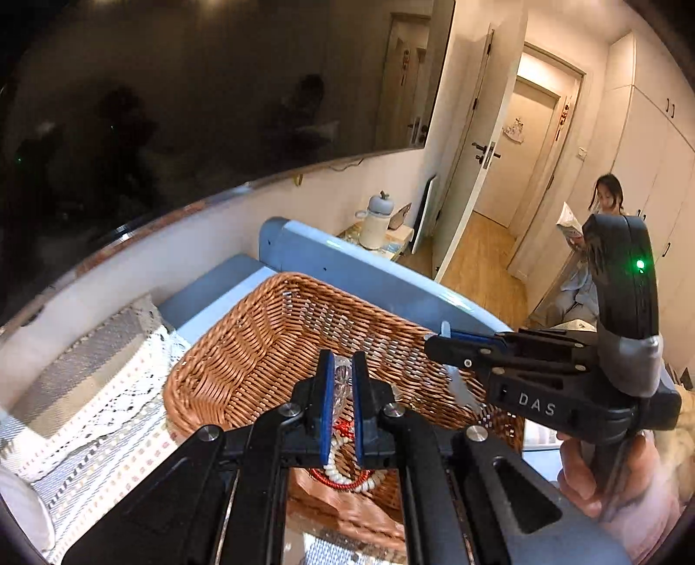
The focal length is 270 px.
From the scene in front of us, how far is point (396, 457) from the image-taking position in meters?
0.07

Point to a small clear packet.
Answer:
[341, 382]

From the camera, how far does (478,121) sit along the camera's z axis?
1.30 meters

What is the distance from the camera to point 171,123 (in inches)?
4.66

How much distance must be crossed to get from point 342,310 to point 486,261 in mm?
2338

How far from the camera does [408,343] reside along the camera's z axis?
0.822 feet

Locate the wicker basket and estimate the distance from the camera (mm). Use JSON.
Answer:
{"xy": [243, 348], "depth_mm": 237}

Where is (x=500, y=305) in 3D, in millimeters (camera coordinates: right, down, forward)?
(1146, 116, 1739)

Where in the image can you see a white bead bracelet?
[342, 479]

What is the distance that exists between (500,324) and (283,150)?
30.2 cm

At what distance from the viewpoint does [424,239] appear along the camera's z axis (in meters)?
2.20

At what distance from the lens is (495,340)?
16.3cm

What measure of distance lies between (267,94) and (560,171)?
2308 millimetres

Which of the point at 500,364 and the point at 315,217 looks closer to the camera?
the point at 500,364

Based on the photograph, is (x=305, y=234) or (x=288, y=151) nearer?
(x=288, y=151)

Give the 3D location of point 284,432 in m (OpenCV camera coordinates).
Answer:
(-0.019, 0.044, 0.073)

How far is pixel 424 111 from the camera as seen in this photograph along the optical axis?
557 mm

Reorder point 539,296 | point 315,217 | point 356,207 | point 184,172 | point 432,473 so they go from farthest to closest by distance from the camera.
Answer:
point 539,296
point 356,207
point 315,217
point 184,172
point 432,473

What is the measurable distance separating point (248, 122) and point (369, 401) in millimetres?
213

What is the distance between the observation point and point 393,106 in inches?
15.56
